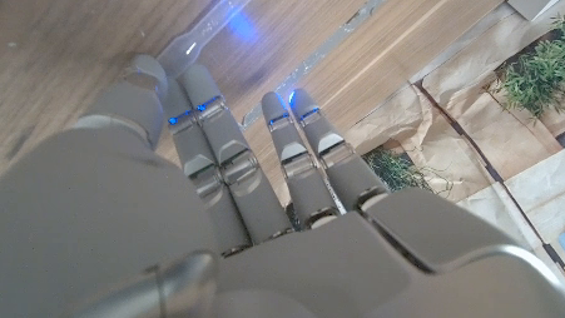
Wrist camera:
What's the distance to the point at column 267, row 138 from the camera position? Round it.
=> Roughly 29 cm.
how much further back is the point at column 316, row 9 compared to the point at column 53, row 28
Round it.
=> Approximately 8 cm.
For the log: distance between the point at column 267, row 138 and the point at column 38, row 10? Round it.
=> Looks like 21 cm.
